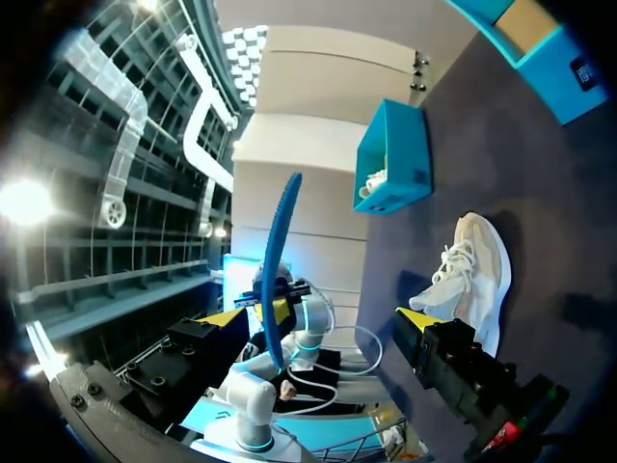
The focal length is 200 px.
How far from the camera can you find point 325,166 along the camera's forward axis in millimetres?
1782

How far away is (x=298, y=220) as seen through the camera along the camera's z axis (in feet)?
6.706

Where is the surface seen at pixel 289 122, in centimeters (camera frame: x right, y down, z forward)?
(-35.2, -126.2, 195.1)

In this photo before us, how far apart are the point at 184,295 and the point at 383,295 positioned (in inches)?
264.35

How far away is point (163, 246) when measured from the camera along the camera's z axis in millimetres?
4583

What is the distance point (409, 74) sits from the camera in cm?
163.3

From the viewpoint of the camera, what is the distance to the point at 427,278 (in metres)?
0.476

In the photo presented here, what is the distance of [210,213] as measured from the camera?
6288 mm

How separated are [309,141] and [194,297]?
21.607 feet

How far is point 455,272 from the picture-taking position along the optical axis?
25.7 cm

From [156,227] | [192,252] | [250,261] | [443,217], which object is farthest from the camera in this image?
[192,252]

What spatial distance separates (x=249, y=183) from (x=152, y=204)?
4.168 metres

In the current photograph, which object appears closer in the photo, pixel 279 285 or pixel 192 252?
pixel 279 285

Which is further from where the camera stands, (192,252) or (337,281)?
(192,252)

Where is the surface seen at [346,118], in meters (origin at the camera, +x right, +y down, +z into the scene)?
(0.285, -1.379, 2.053)

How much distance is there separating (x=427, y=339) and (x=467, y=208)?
39.4 centimetres

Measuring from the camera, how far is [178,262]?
17.777 ft

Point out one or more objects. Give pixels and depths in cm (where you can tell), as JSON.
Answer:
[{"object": "shoe", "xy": [465, 272], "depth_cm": 23.9}, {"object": "insole", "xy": [275, 249]}]
